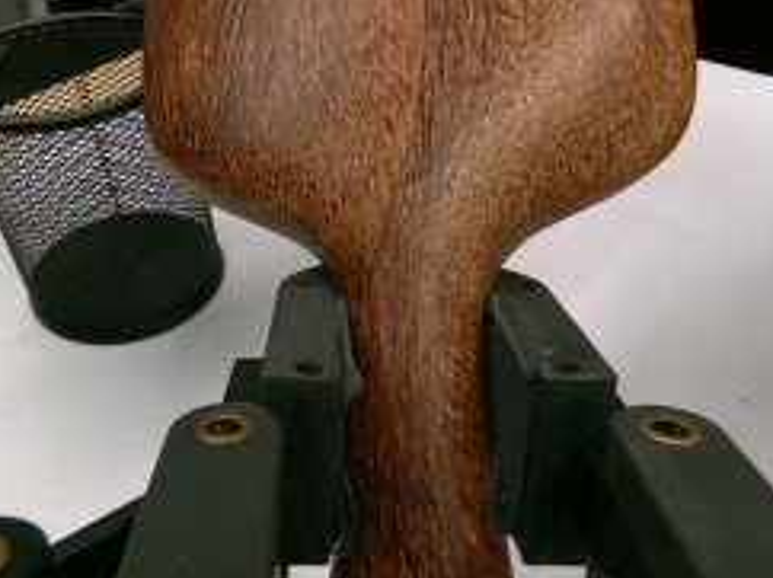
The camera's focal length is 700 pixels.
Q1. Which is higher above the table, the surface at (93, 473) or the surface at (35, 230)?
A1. the surface at (35, 230)

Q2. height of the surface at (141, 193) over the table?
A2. 6.3 centimeters

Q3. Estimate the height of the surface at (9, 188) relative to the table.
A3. 7.1 centimeters

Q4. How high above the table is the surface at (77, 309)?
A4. 1.6 centimeters

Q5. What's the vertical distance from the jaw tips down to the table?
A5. 11.7 centimeters

